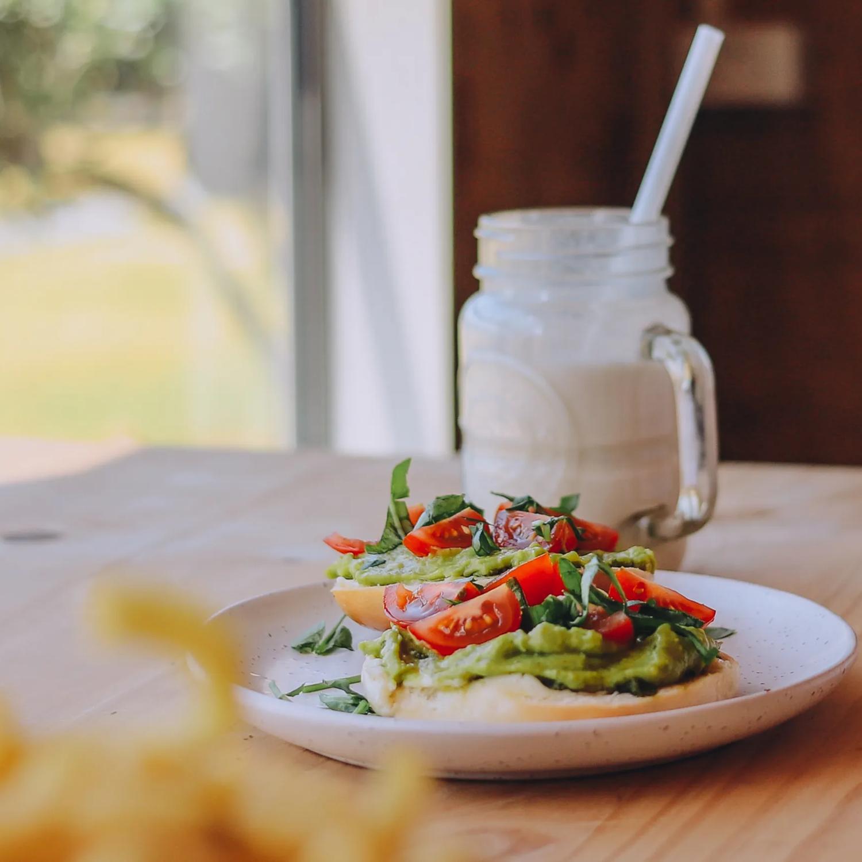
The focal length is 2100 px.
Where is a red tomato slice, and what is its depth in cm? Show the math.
Location: (470, 622)
Endpoints: (419, 639), (520, 604)
Apparent span = √((520 − 419)² + (639 − 604)²) = 107 px
Physical span ≈ 2.9 cm
Depth = focal length × physical span ÷ apparent span = 2100 × 2.9 ÷ 107 = 56.9 cm
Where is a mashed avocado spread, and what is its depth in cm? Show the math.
Location: (546, 658)
Endpoints: (362, 648), (701, 661)
Apparent span = √((701 − 362)² + (661 − 648)²) = 339 px
Physical span ≈ 9.2 cm
Depth = focal length × physical span ÷ apparent span = 2100 × 9.2 ÷ 339 = 57.0 cm
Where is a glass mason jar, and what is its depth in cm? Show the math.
Location: (588, 376)
Endpoints: (523, 210), (663, 567)
Apparent span = √((663 − 523)² + (567 − 210)²) = 383 px
Physical span ≈ 14.7 cm
Depth = focal length × physical span ÷ apparent span = 2100 × 14.7 ÷ 383 = 80.6 cm
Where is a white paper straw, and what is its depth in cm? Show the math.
Location: (677, 124)
Endpoints: (641, 222), (712, 27)
Apparent span = √((712 − 641)² + (222 − 27)²) = 208 px
Physical span ≈ 8.0 cm
Depth = focal length × physical span ÷ apparent span = 2100 × 8.0 ÷ 208 = 80.8 cm
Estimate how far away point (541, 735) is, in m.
0.54
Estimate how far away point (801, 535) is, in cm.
88.9
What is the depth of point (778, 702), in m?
0.56
